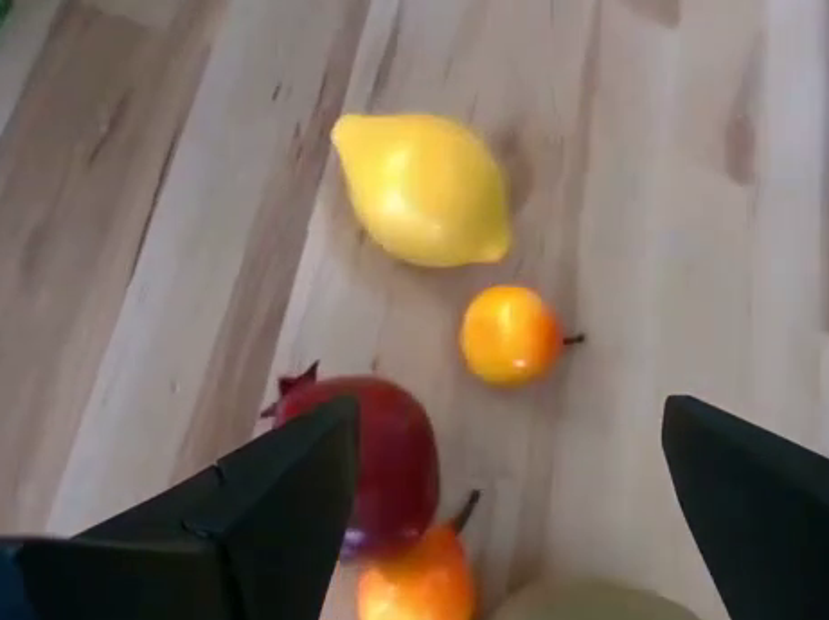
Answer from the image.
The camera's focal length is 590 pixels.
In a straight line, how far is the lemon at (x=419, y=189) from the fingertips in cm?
about 8.5 centimeters
